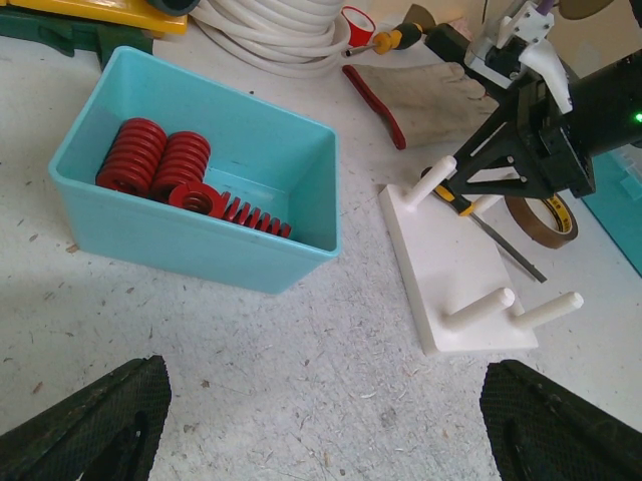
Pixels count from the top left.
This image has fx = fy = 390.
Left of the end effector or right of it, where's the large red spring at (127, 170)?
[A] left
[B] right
A
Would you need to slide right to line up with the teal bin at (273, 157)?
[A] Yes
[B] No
B
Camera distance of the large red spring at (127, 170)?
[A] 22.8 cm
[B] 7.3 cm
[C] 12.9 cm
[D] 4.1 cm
A
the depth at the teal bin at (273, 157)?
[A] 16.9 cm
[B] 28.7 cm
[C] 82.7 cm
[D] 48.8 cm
B
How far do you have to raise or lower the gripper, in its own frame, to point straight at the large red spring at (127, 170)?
up 1.3 cm
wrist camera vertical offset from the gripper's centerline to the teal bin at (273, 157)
up 0.5 cm
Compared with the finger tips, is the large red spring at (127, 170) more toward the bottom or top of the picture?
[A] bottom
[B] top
B
